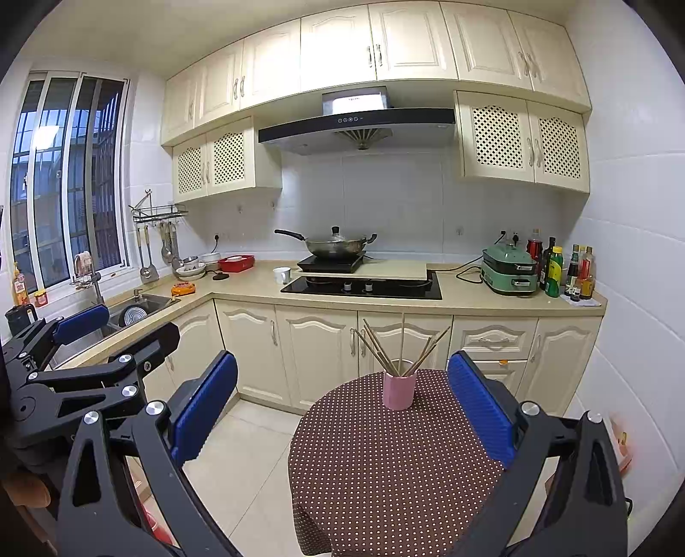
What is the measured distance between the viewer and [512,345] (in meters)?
0.95

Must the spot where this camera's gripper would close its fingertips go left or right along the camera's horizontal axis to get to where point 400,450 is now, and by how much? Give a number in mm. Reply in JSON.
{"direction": "right", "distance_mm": 127}

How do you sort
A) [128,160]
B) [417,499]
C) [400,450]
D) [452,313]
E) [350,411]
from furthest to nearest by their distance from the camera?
1. [128,160]
2. [452,313]
3. [350,411]
4. [400,450]
5. [417,499]

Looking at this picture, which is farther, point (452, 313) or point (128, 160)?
point (128, 160)

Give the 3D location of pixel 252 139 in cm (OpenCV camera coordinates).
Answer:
(-49.7, -79.5, 128.5)

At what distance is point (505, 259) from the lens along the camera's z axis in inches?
40.41

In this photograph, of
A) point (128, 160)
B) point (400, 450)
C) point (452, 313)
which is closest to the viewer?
point (400, 450)

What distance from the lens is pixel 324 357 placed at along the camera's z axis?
1.23m

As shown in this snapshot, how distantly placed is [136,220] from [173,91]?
958mm

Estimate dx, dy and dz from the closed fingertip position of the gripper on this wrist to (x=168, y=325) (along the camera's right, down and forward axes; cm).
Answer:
(-10.3, -0.9, 0.2)

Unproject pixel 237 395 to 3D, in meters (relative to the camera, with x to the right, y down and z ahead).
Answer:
(-0.671, 0.752, 1.505)

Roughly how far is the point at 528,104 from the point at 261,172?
1.52 m

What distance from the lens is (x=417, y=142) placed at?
131.5 centimetres

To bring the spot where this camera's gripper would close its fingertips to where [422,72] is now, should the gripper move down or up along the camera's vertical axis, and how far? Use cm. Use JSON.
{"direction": "up", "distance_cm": 95.0}

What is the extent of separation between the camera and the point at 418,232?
1.51m

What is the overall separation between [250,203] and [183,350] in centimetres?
110.5

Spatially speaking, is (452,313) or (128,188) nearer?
(452,313)

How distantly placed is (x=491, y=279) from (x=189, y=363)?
1.54 meters

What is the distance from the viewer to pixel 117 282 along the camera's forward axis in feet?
3.81

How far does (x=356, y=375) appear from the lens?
1.21 meters

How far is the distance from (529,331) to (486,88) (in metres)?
1.12

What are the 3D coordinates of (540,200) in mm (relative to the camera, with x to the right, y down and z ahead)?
(1209, -477, 1199)

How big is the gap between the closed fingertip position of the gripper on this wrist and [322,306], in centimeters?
102.4

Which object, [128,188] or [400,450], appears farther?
[128,188]

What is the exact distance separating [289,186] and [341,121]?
753 millimetres

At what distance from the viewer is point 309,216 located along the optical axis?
65.29 inches

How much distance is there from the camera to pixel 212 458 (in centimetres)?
104.2
